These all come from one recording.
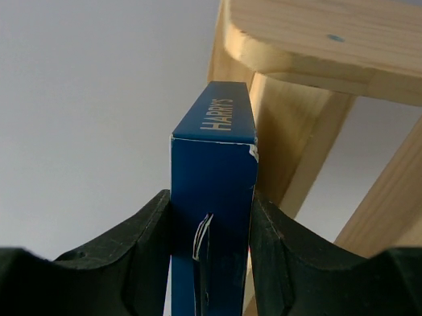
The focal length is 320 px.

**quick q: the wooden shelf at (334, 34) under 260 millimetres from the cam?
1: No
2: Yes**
2

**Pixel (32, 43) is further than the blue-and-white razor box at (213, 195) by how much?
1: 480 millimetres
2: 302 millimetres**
2

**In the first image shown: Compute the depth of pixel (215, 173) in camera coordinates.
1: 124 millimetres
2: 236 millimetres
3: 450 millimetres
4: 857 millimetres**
1

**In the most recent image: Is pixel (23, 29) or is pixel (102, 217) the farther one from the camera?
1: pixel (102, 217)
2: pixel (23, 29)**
1

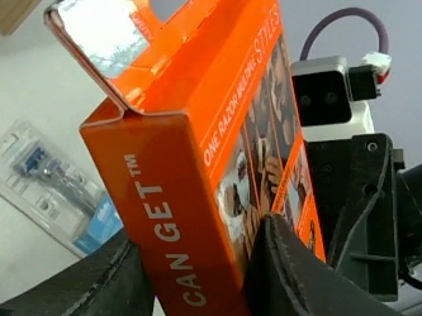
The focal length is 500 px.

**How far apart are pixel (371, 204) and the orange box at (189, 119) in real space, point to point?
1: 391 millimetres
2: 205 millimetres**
2

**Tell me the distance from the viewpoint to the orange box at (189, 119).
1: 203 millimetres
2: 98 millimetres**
2

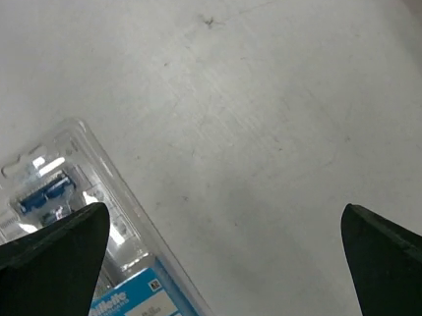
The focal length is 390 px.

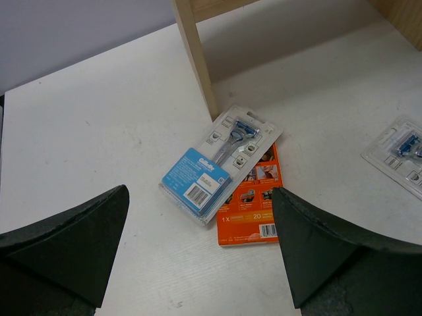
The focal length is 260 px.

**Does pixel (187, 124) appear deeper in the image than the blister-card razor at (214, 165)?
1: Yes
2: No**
1

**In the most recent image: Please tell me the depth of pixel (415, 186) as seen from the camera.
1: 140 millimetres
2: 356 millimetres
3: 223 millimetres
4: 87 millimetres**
2

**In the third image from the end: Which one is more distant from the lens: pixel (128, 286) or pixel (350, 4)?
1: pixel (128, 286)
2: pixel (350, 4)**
2

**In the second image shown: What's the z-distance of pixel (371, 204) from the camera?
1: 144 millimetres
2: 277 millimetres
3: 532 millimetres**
2

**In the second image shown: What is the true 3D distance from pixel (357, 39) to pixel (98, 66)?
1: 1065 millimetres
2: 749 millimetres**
2

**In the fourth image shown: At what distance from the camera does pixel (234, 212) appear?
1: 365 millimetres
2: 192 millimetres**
1

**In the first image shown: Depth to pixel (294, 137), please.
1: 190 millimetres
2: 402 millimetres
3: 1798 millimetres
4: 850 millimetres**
1

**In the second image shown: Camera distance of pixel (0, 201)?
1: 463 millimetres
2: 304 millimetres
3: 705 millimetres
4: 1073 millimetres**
1

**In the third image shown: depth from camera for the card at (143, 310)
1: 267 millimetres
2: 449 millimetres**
1

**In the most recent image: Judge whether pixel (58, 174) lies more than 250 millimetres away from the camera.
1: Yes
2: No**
1

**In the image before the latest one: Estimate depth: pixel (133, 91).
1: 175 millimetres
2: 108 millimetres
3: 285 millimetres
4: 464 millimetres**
3

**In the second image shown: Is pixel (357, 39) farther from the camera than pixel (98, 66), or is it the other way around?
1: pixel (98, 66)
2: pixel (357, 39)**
2

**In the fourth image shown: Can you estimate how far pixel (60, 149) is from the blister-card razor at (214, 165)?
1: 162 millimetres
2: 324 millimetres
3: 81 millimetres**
2

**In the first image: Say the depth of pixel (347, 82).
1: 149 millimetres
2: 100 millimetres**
1

